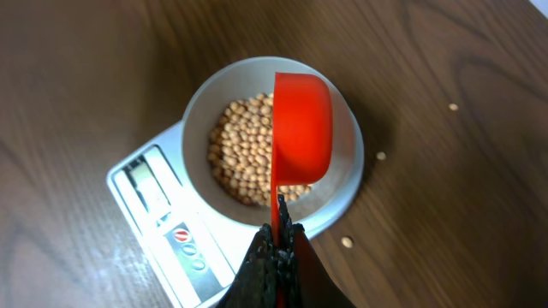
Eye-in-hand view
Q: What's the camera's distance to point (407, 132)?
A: About 0.272 m
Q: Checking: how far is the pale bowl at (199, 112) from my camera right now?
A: About 0.203 m
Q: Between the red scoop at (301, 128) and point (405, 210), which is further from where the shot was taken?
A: Point (405, 210)
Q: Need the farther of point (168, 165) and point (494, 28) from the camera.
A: Point (494, 28)
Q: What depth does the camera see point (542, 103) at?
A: About 0.273 m
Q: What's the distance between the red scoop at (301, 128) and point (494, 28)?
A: About 0.313 m
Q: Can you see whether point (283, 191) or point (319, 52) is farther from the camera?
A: Point (319, 52)
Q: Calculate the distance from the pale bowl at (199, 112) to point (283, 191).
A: About 0.088 m
